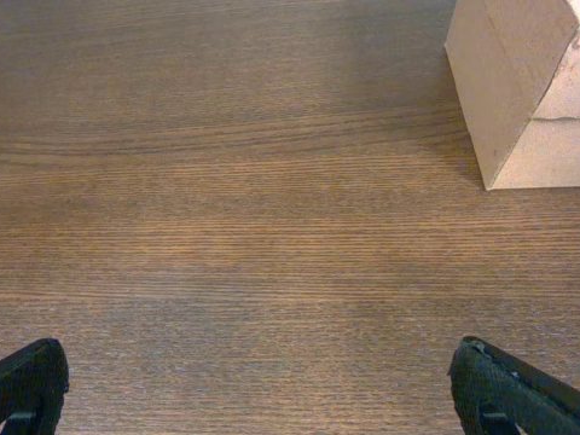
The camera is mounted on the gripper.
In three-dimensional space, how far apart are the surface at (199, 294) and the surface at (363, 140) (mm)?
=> It's about 142 mm.
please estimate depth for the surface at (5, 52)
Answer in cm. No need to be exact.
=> The camera is 36 cm from the surface at (5, 52).
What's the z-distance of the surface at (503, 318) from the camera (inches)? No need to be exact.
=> About 8 in.
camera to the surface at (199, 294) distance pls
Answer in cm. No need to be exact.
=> It's about 21 cm away.
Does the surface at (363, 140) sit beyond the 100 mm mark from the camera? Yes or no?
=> yes
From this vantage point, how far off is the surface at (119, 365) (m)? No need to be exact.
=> Maybe 0.20 m.
